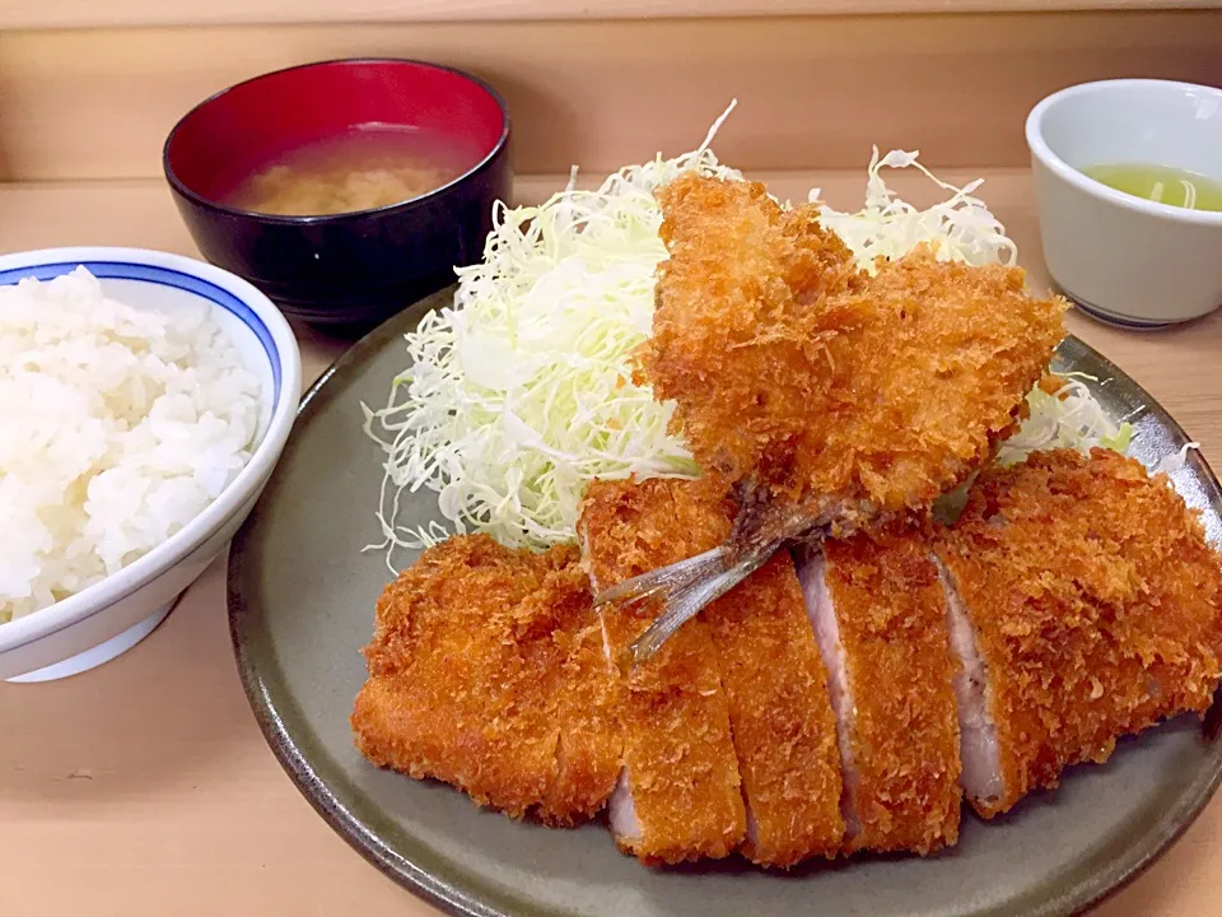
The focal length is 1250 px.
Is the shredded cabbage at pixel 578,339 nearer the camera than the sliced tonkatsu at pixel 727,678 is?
no
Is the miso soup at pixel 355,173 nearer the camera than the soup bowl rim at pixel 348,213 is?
no
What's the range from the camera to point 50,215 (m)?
about 0.494 m
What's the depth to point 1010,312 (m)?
about 0.320 m
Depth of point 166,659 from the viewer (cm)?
about 34.1 cm
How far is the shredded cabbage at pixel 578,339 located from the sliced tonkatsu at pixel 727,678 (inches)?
about 4.9 in
